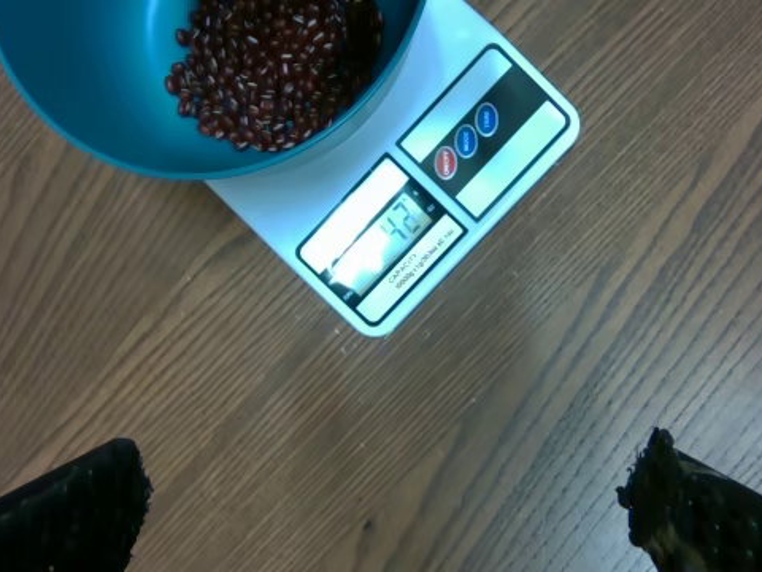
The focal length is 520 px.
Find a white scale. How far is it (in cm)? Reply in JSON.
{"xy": [373, 208], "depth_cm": 25.4}
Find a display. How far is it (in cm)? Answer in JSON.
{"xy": [402, 223], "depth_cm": 25.4}
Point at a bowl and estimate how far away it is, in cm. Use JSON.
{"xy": [88, 50], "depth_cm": 22.3}
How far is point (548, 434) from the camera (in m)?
0.263
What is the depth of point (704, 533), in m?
0.078
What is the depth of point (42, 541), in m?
0.070
